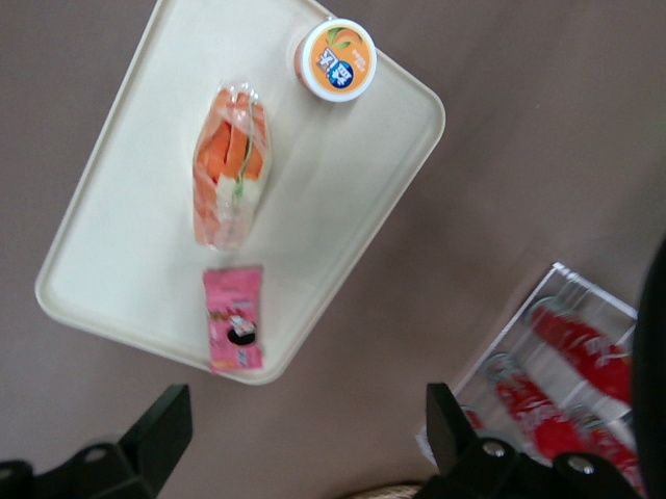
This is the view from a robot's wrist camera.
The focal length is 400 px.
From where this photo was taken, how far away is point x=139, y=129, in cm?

34.9 centimetres.

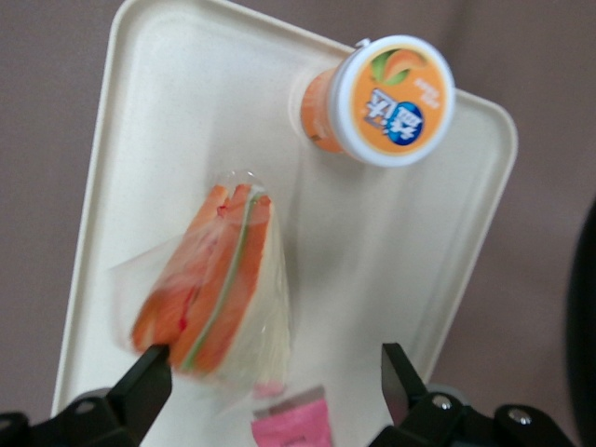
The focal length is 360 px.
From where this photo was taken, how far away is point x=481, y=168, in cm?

26.3 centimetres.

